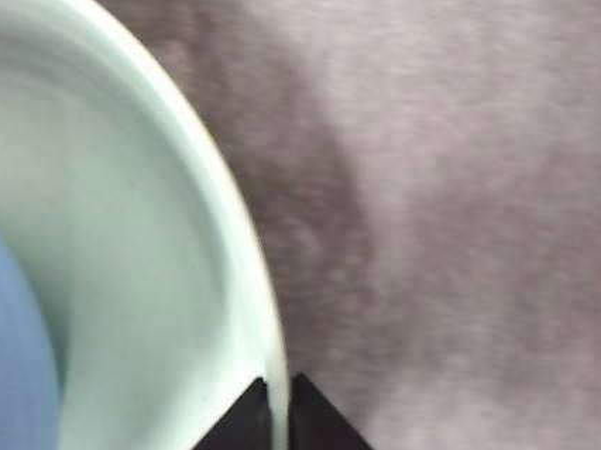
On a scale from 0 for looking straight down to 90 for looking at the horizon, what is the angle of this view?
~18°
